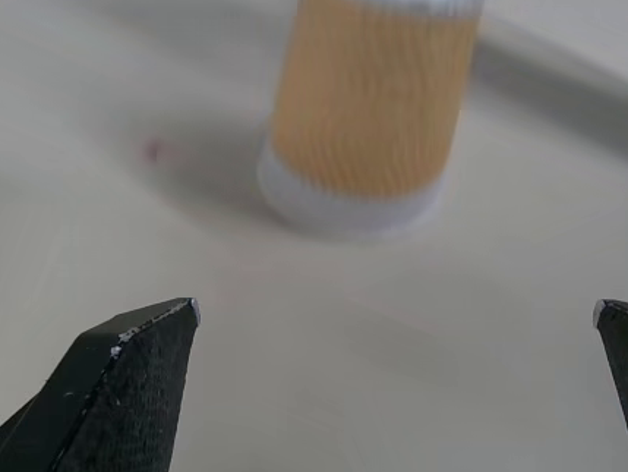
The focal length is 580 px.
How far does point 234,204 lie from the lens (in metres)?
0.224

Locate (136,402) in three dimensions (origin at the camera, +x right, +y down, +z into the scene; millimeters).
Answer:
(-23, 22, 75)

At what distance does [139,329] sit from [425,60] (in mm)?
128

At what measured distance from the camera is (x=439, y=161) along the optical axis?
0.213 m

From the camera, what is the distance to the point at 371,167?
0.644 feet

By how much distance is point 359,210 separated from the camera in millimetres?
205

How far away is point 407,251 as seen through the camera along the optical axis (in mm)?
220

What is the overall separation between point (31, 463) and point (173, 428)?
0.032 meters

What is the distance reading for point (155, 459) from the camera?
80 millimetres

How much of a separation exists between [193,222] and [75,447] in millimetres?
157

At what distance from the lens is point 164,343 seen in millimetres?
89

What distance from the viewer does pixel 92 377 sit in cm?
6.8

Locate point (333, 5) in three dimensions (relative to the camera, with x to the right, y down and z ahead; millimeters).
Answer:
(6, -67, 172)

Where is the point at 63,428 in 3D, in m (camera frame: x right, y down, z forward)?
(-0.027, 0.021, 0.061)

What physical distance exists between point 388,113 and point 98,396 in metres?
0.141

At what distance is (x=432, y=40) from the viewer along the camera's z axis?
0.171 meters

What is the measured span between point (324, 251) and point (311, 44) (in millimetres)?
73

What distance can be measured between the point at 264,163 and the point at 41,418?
0.537ft
